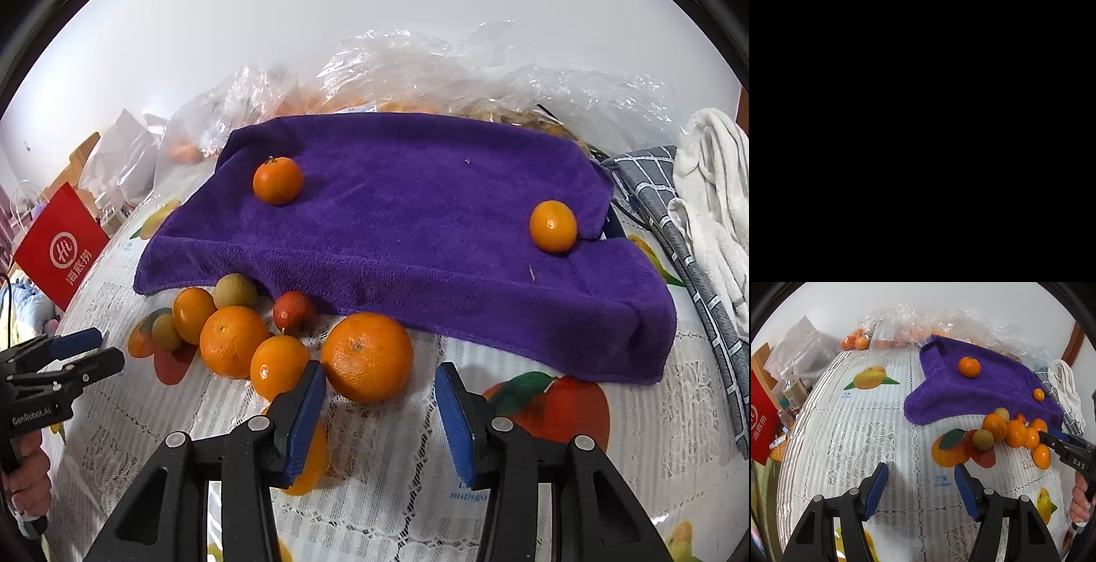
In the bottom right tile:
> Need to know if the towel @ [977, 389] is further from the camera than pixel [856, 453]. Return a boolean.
True
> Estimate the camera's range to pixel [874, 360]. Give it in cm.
Depth: 22 cm.
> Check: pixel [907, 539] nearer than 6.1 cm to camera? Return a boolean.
False
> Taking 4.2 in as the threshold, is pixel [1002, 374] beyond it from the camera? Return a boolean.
True
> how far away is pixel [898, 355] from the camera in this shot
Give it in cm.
It's roughly 24 cm from the lens.
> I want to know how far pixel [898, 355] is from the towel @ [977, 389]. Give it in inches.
Estimated: 7 in.
